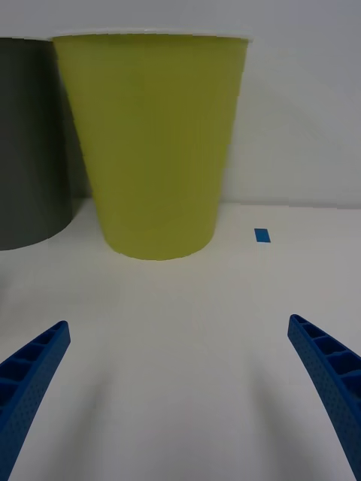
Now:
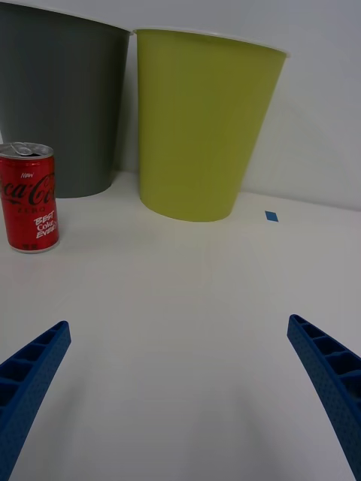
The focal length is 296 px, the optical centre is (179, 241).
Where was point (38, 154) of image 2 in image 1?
out of view
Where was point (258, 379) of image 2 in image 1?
out of view
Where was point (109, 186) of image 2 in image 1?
[68, 222]
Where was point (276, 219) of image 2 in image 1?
[267, 239]
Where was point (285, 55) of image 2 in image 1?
[246, 40]
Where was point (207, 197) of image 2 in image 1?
[177, 229]
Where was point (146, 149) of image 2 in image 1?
[95, 181]
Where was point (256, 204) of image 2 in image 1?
[243, 220]
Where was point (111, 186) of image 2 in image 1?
[71, 222]
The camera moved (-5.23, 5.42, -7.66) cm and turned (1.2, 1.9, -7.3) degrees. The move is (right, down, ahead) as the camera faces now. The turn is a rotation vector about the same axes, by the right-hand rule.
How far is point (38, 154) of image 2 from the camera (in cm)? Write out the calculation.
Same point in image 1: out of view, so can't triangulate
Depth by eye ≈ 28.4 cm
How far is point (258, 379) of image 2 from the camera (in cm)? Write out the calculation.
Same point in image 1: out of view, so can't triangulate
Depth by eye ≈ 22.2 cm
